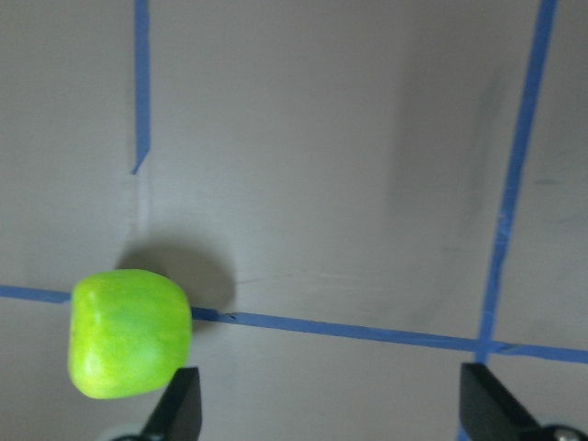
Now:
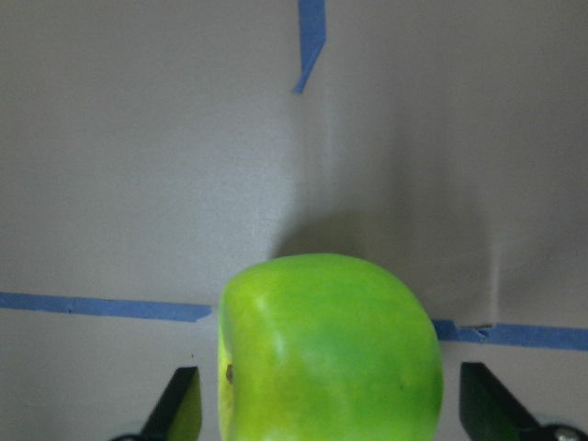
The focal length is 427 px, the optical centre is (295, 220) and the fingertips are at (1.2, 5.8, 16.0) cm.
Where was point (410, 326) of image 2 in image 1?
[171, 311]
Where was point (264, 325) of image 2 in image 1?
[91, 306]
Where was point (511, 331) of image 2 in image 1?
[249, 317]
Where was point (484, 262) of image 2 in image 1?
[234, 278]
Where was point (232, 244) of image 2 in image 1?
[90, 257]
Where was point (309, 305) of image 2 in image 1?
[115, 298]
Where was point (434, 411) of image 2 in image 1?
[178, 352]
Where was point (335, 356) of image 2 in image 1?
[124, 323]
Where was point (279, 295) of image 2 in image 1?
[101, 292]
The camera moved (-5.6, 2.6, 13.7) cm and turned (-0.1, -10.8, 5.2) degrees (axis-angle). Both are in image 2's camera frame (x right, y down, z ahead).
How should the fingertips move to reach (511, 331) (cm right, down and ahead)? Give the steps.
Match in image 1: (249, 317)
Lens distortion: small
Without the rotation = (249, 317) rotated by (0.1, 10.8, -5.2) degrees = (339, 316)
Shift in x = 339 - 511 = -172 px
Pixels from centre = 339 - 295 = 44 px
Depth = (focal length × move right - pixels from centre × move ahead) / shift = (427 × (-5.6) - 44 × 13.7) / (-172) = (-2391.2 - 602.8) / (-172) = -2994 / (-172) = 17.4 cm
Right of the camera = (x - centre x) × depth / focal length = (511 - 295) × 17.4 / 427 = 8.8 cm
Down from the camera = (y - centre y) × depth / focal length = (331 - 220) × 17.4 / 427 = 4.5 cm
Offset = (right, down, depth) - fingertips = (8.8, 4.5, 17.4) - (1.2, 5.8, 16.0) = (7.6, -1.3, 1.4) cm
Would the fingertips close on that exact spot? no
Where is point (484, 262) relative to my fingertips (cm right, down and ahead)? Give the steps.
Match in image 1: (234, 278)
Lens distortion: small
Without the rotation = (234, 278) rotated by (0.1, 10.8, -5.2) degrees = (320, 278)
Shift in x = 320 - 484 = -164 px
Pixels from centre = 320 - 295 = 25 px
Depth = (focal length × move right - pixels from centre × move ahead) / shift = (427 × (-5.6) - 25 × 13.7) / (-164) = (-2391.2 - 342.5) / (-164) = -2733.7 / (-164) = 16.7 cm
Right of the camera = (x - centre x) × depth / focal length = (484 - 295) × 16.7 / 427 = 7.4 cm
Down from the camera = (y - centre y) × depth / focal length = (262 - 220) × 16.7 / 427 = 1.6 cm
Offset = (right, down, depth) - fingertips = (7.4, 1.6, 16.7) - (1.2, 5.8, 16.0) = (6.2, -4.2, 0.7) cm
Would the fingertips close on that exact spot? no
